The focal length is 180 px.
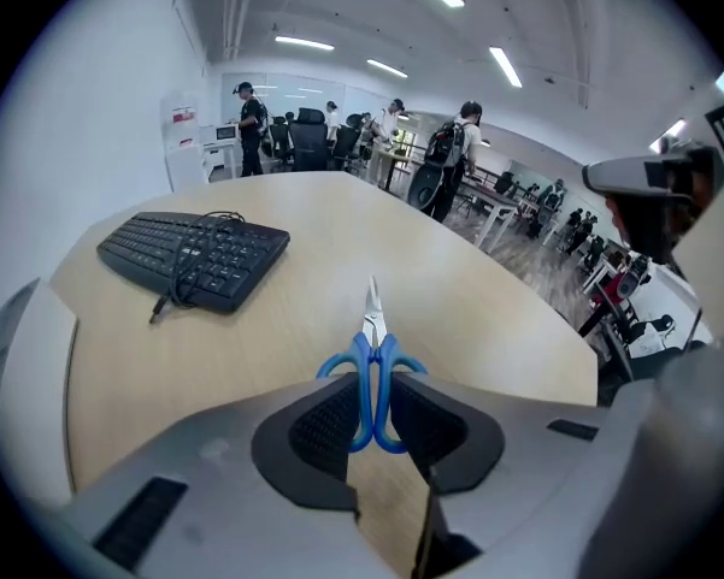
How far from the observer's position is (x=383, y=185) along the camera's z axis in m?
3.109

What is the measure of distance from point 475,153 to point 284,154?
3.567m

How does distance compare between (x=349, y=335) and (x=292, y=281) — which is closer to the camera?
(x=349, y=335)

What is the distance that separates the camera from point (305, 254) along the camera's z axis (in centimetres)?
25.2

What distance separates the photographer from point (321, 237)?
291 millimetres

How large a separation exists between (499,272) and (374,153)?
341.1 centimetres

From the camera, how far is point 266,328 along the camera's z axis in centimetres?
16.5

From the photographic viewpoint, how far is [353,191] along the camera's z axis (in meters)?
0.497

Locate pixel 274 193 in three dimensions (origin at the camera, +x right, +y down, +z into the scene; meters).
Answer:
(-0.227, -0.245, 0.411)

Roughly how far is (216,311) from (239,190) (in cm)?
41.5

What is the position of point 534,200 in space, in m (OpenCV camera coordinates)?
(4.266, -2.219, 3.162)

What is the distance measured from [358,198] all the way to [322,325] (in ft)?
1.333

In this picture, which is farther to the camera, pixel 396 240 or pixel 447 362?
pixel 396 240

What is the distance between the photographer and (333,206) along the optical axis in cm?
39.4

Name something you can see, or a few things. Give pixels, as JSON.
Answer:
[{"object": "scissors", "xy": [374, 366]}]

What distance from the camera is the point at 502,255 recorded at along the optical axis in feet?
7.120

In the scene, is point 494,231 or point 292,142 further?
point 494,231

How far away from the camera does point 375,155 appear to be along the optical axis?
278.6 cm
